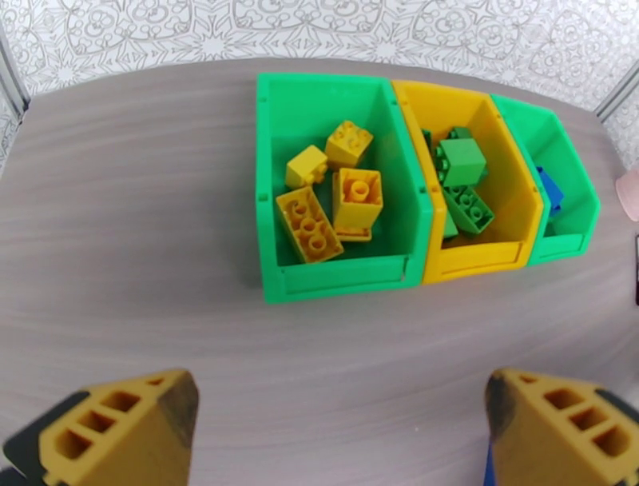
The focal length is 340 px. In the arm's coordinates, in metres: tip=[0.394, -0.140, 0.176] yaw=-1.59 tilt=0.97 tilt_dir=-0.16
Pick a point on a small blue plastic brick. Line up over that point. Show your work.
Small blue plastic brick: pixel (555, 196)
Where the gripper would land: (291, 392)
Offset right in the image ≈ 0.260 m
Offset up in the image ≈ 0.171 m
Image right, in the arm's axes = (cos(yaw), sin(yaw)) = (cos(-1.59), sin(-1.59)) = (-0.019, -1.000)
Image up, in the arm's axes = (-sin(yaw), cos(yaw)) = (1.000, -0.019)
Move = offset right · image right + offset up · image up = 0.260 · (-0.019, -1.000) + 0.171 · (1.000, -0.019) = (0.166, -0.263) m
Goal = tip + move = (0.394, -0.140) + (0.166, -0.263) = (0.560, -0.403) m
Length of the move = √(0.166² + (-0.263)²) = 0.311 m
Lined up before the move (within 0.02 m)? 0.311 ≥ 0.02, so no
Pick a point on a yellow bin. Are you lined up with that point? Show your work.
Yellow bin: pixel (435, 109)
Where the gripper would land: (291, 392)
Offset right in the image ≈ 0.124 m
Offset up in the image ≈ 0.256 m
Image right, in the arm's axes = (cos(yaw), sin(yaw)) = (cos(-1.59), sin(-1.59)) = (-0.019, -1.000)
Image up, in the arm's axes = (-sin(yaw), cos(yaw)) = (1.000, -0.019)
Move = offset right · image right + offset up · image up = 0.124 · (-0.019, -1.000) + 0.256 · (1.000, -0.019) = (0.254, -0.129) m
Goal = tip + move = (0.394, -0.140) + (0.254, -0.129) = (0.648, -0.269) m
Length of the move = √(0.254² + (-0.129)²) = 0.285 m
Lined up (within 0.02 m)? 0.285 ≥ 0.02, so no
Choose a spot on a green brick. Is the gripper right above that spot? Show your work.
Green brick: pixel (460, 162)
Where the gripper would land: (291, 392)
Offset right in the image ≈ 0.131 m
Offset up in the image ≈ 0.184 m
Image right, in the arm's axes = (cos(yaw), sin(yaw)) = (cos(-1.59), sin(-1.59)) = (-0.019, -1.000)
Image up, in the arm's axes = (-sin(yaw), cos(yaw)) = (1.000, -0.019)
Move = offset right · image right + offset up · image up = 0.131 · (-0.019, -1.000) + 0.184 · (1.000, -0.019) = (0.182, -0.134) m
Goal = tip + move = (0.394, -0.140) + (0.182, -0.134) = (0.576, -0.274) m
Length of the move = √(0.182² + (-0.134)²) = 0.226 m
Lined up (within 0.02 m)? 0.226 ≥ 0.02, so no
